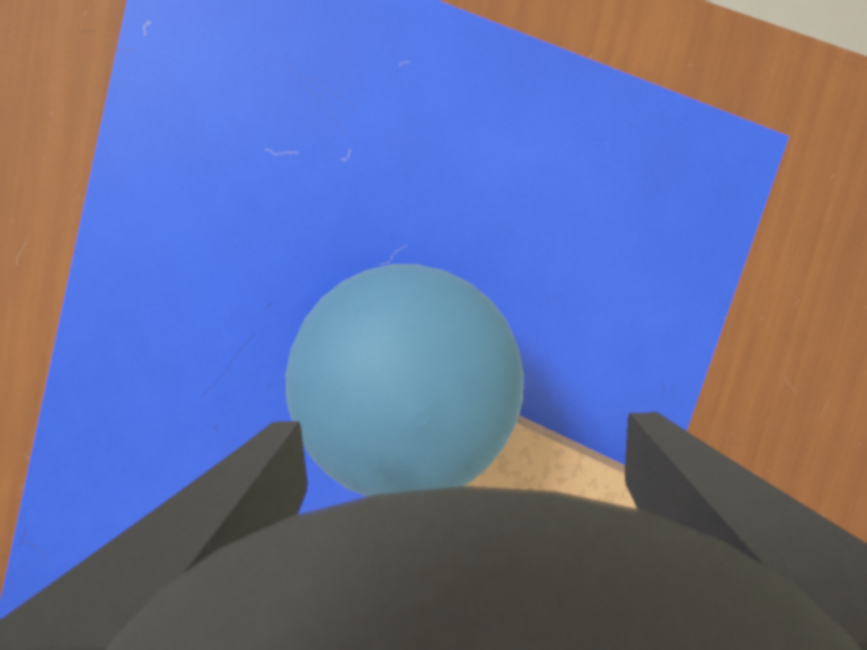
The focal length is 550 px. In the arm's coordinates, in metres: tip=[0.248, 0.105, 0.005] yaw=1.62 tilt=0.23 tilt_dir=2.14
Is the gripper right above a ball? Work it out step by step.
Ball: at (404, 381)
Spot straight below the gripper: (440, 409)
Gap right in the picture: about -0.009 m
Gap up in the picture: about 0.007 m
Picture right, in the arm's axes = (cos(yaw), sin(yaw)) = (cos(1.62), sin(1.62)) = (-0.049, 0.999)
Picture up, in the arm's axes = (-sin(yaw), cos(yaw)) = (-0.999, -0.049)
Move = gap right * picture right + gap up * picture up = -0.009 * (-0.049, 0.999) + 0.007 * (-0.999, -0.049) = (-0.007, -0.009) m
Goal = tip + move = (0.248, 0.105) + (-0.007, -0.009) = (0.241, 0.096) m
Length of the move = sqrt((-0.007)^2 + (-0.009)^2) = 0.011 m
Lined up (within 0.02 m)? 0.011 < 0.02, so yes
